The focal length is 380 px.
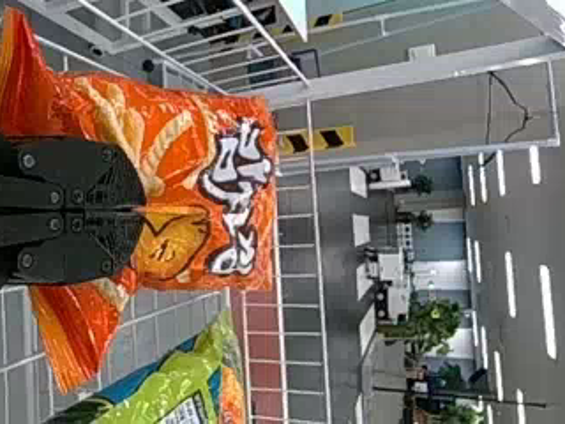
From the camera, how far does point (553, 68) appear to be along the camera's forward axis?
1.67 metres

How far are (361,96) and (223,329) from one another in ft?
6.10

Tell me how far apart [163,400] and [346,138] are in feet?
6.06

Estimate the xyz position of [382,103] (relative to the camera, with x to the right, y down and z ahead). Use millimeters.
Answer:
(501, -547, 1935)

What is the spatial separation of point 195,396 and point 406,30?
2.03m

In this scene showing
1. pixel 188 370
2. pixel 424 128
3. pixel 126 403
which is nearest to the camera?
pixel 126 403

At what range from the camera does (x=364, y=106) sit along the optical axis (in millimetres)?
1966

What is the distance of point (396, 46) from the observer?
190.7 cm

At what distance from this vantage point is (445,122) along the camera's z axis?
1834 mm

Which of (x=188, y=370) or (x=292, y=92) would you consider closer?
(x=188, y=370)

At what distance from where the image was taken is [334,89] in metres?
0.34

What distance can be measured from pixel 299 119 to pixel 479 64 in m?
1.84

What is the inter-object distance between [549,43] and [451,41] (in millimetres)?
1794

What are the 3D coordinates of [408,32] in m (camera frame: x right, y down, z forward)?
(0.619, -0.881, 1.882)

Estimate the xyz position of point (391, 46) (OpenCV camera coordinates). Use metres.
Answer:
(0.541, -0.826, 1.916)

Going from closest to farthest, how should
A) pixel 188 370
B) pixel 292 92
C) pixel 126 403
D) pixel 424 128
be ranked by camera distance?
pixel 126 403
pixel 188 370
pixel 292 92
pixel 424 128

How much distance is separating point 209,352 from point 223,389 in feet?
0.09

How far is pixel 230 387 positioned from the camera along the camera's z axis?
0.902 ft

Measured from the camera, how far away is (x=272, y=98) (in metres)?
0.36

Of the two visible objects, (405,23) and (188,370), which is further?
(405,23)

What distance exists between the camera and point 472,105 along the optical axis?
5.877ft

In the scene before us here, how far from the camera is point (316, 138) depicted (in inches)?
79.58
